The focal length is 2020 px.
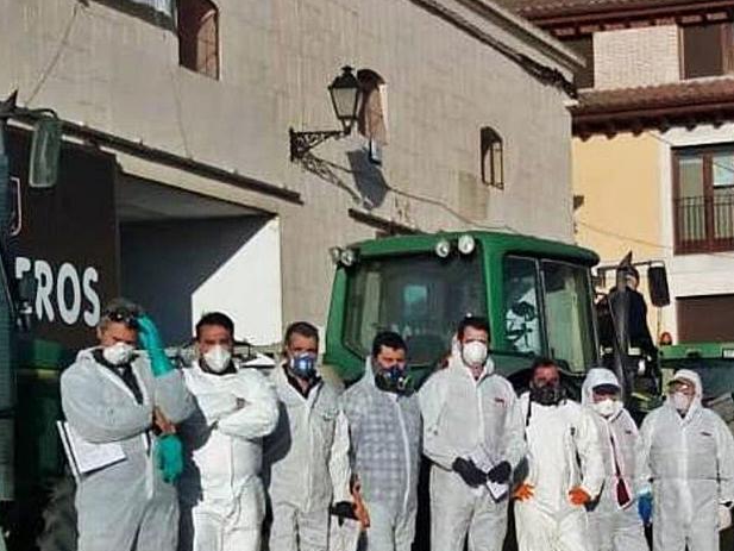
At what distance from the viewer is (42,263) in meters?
17.5

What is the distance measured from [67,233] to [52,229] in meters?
0.25

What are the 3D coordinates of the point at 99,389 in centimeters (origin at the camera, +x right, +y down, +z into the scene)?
(-125, 53, 937)

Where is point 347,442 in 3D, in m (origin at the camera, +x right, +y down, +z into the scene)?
(-0.10, 0.88, 10.70)

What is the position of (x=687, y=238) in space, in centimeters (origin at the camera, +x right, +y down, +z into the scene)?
(618, -71, 3911)

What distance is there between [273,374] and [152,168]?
9.08 m

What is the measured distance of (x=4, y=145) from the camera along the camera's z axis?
31.7ft

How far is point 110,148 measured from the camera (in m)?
18.6

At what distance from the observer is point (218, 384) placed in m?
10.0

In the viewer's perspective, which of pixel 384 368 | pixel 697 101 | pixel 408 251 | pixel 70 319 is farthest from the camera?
pixel 697 101

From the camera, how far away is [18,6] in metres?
17.3

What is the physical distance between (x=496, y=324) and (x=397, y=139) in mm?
12067

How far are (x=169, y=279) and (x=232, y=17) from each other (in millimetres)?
3085

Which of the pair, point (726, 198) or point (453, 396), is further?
point (726, 198)

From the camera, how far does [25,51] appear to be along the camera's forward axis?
17.3 meters

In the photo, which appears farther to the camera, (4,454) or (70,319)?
(70,319)

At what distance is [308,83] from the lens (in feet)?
74.7

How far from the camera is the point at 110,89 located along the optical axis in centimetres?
1861

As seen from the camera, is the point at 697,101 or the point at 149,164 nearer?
the point at 149,164

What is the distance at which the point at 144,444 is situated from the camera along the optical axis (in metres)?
9.46

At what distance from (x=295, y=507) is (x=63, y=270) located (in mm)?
7981

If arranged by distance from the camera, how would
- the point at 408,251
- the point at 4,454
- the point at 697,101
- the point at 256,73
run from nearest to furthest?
the point at 4,454
the point at 408,251
the point at 256,73
the point at 697,101

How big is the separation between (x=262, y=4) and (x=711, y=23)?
20.3m
